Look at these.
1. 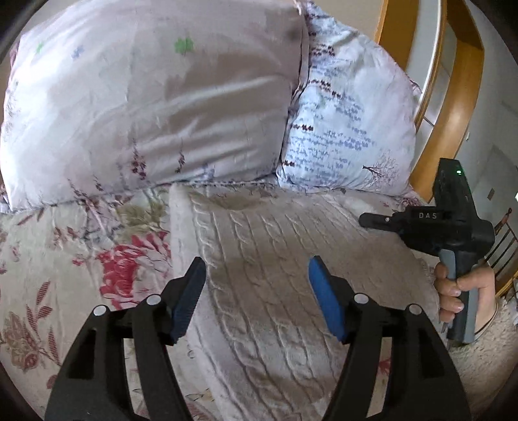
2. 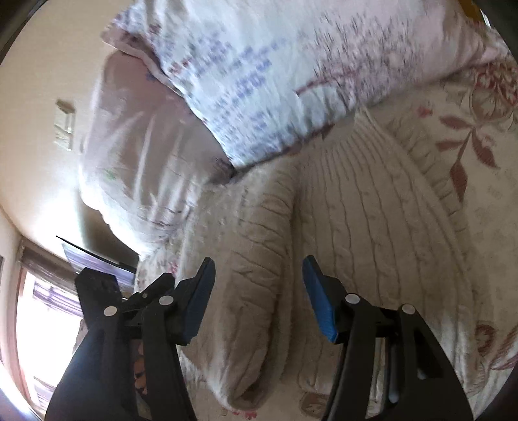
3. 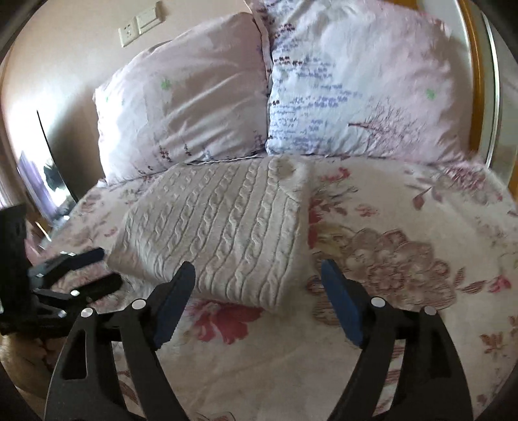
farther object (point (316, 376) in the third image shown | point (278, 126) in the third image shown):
point (278, 126) in the third image shown
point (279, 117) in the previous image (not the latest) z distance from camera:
19.4 cm
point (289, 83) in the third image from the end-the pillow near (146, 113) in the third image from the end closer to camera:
the pillow near (146, 113) in the third image from the end
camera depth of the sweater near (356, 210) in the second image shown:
13.4 cm
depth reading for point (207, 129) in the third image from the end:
22.9 cm
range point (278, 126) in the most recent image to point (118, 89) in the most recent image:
40.3 cm
